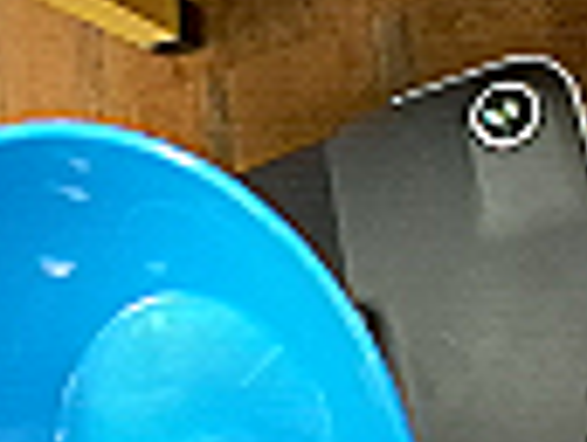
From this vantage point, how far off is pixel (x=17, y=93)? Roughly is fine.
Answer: It's 54 in away.
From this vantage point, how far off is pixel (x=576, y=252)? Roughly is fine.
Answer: It's 18 in away.
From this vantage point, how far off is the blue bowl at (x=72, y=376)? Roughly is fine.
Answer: It's 8 in away.
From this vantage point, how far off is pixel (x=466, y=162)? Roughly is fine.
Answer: It's 20 in away.
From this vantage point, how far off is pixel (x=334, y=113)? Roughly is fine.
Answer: It's 36 in away.
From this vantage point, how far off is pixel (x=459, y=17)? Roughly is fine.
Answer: It's 33 in away.
